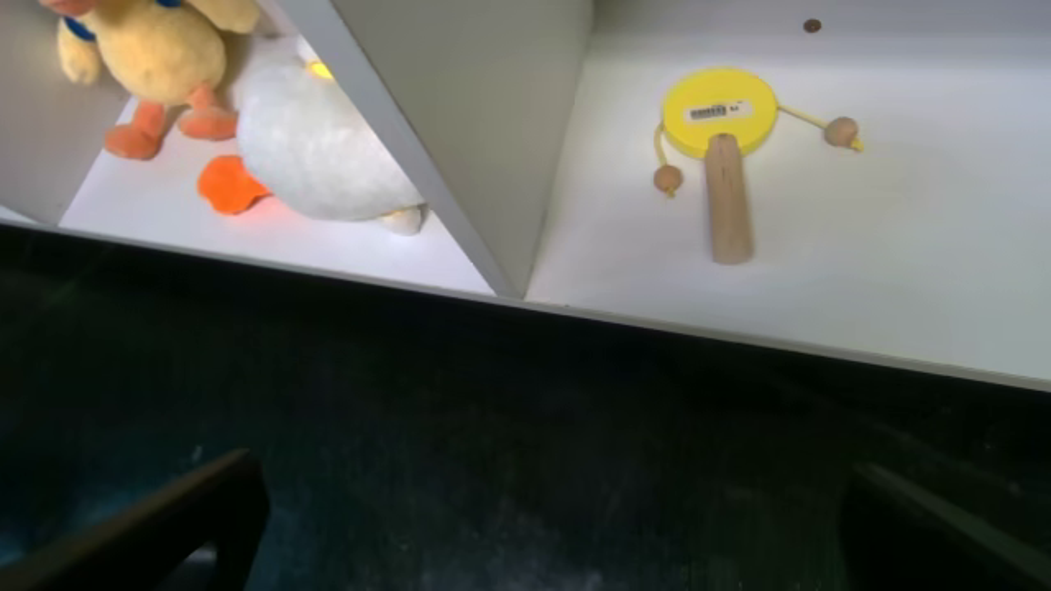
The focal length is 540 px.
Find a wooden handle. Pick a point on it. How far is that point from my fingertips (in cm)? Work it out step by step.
Where the fingertips would meet: pixel (524, 465), depth ≈ 9.9 cm
Wooden handle: pixel (725, 163), depth ≈ 23.7 cm
Forward = object depth − fingertip depth = 23.7 − 9.9 = 13.8 cm
Right of the fingertips ≈ 8.9 cm
Down from the fingertips ≈ -9.1 cm
Distance = √(forward² + right² + down²) = √(13.8² + 8.9² + (-9.1)²) = 18.8 cm
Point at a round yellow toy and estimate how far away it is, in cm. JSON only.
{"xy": [720, 104], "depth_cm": 25.2}
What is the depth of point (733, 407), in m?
0.294
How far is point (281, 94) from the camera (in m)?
0.225
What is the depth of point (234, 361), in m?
0.376
